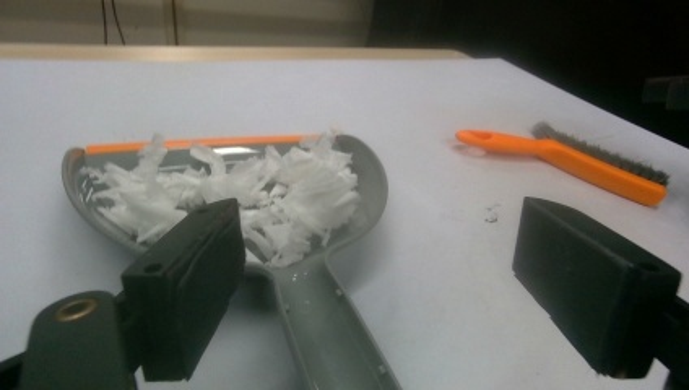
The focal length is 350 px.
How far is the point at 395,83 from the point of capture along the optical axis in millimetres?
445

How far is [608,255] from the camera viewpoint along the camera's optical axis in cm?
6.5

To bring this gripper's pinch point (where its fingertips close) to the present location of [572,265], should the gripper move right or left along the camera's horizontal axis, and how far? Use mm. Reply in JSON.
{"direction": "right", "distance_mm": 38}

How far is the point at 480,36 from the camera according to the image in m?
1.22

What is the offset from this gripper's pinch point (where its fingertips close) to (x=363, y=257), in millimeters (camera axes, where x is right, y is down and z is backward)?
(1, 29, -95)

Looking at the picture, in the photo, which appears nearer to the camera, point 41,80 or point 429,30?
point 41,80

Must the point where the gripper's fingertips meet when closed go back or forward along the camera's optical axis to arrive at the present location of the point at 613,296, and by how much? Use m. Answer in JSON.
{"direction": "back", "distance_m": 0.050}

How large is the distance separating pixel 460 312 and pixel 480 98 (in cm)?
35.7

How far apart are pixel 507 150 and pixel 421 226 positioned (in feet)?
0.53

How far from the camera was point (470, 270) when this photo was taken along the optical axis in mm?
218

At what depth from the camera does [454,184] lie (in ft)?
0.95

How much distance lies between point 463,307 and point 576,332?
0.13 metres

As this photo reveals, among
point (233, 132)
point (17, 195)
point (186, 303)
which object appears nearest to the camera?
point (186, 303)

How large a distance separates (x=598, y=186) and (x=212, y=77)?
0.40 m

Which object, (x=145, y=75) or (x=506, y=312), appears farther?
(x=145, y=75)

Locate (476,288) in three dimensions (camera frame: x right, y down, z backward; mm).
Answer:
(78, 55, -208)

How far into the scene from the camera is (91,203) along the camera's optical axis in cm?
18.1

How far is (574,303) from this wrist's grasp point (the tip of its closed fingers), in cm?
5.8

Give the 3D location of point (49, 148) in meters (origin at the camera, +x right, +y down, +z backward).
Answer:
(-0.190, -0.030, -0.225)

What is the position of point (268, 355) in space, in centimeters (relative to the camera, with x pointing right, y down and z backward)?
(-3.3, 7.0, -15.3)

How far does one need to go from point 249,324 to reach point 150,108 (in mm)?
212

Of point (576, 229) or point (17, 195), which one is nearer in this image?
point (576, 229)

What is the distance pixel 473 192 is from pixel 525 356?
138 millimetres

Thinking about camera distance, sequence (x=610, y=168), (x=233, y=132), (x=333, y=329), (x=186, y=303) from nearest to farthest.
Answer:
(x=186, y=303) < (x=333, y=329) < (x=233, y=132) < (x=610, y=168)

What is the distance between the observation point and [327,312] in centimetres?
16.2

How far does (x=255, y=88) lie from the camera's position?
35.2cm

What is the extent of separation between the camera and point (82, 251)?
0.564 ft
